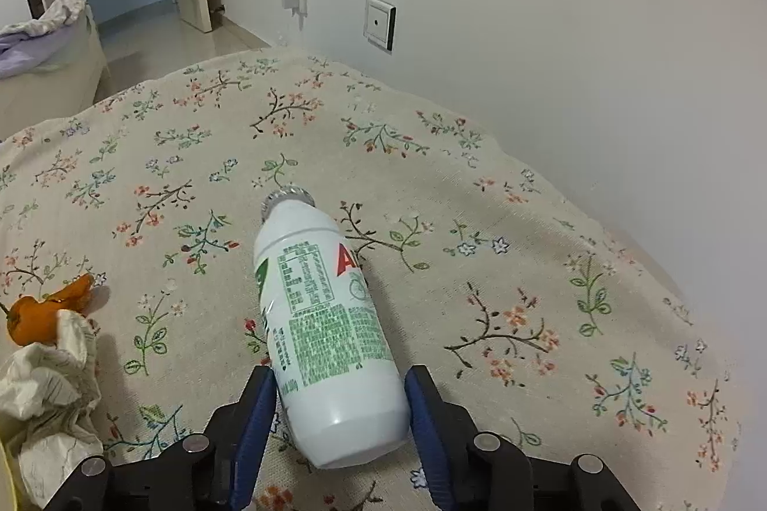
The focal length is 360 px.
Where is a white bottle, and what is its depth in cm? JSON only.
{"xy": [322, 318], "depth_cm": 11.7}
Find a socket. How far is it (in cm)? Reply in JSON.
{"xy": [380, 21], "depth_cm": 49.1}
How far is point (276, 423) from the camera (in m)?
0.127
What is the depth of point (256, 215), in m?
0.187
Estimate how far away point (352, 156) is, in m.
0.203
